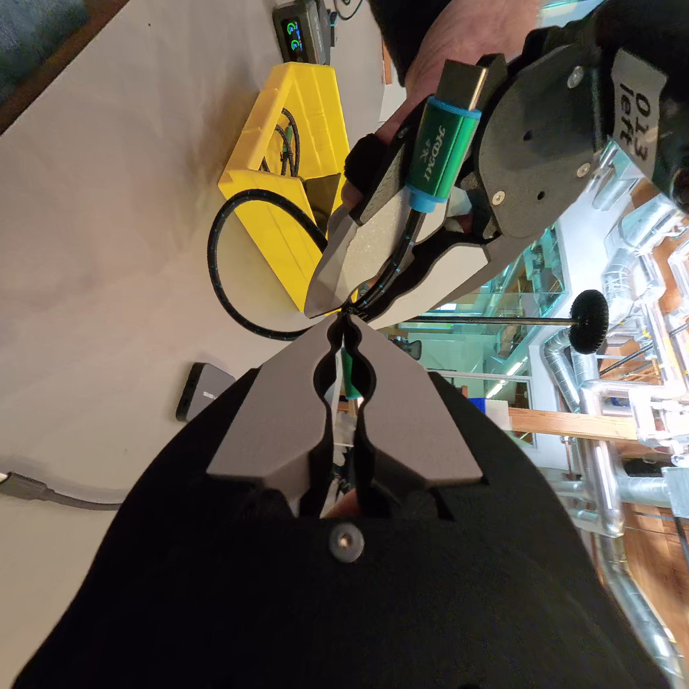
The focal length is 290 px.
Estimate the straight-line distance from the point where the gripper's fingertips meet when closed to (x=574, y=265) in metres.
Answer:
3.987

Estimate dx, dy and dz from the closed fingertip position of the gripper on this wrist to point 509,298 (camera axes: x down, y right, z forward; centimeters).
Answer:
(-68.4, 248.4, 419.3)

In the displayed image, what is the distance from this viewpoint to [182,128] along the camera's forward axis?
0.886 ft

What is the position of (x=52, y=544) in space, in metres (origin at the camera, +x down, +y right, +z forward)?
(0.128, -0.187, 0.185)

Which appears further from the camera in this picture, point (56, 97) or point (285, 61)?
point (285, 61)

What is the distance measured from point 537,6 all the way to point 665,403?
3332mm

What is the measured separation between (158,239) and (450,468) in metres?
0.287

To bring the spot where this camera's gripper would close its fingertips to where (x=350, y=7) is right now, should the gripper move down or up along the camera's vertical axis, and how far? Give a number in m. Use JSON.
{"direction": "up", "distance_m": 0.903}

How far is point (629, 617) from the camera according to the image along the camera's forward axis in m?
2.389

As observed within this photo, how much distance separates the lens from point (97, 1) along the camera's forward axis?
210mm

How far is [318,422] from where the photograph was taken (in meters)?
0.077

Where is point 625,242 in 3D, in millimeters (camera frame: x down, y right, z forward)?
(-993, 2731, 2811)

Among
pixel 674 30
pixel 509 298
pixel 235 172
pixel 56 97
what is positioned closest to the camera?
pixel 674 30

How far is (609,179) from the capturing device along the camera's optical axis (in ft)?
10.186

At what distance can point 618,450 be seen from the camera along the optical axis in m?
2.945

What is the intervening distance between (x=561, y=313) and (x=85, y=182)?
414.9 centimetres

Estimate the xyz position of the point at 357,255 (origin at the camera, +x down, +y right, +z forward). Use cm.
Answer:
(-4.1, 0.6, 13.2)

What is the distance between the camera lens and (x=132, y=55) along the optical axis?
0.223m

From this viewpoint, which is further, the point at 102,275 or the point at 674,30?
the point at 102,275

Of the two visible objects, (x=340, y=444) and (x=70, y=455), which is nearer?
(x=70, y=455)

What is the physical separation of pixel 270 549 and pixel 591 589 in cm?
5.4

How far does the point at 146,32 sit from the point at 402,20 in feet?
0.715

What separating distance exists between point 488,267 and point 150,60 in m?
0.314

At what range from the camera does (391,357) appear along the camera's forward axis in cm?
10.2

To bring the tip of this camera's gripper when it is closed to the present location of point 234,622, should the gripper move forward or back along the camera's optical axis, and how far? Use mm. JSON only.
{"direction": "back", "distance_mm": 111}

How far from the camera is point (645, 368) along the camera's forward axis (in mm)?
3059

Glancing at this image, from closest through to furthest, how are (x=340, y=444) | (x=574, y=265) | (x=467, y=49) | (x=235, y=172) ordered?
(x=467, y=49)
(x=235, y=172)
(x=340, y=444)
(x=574, y=265)
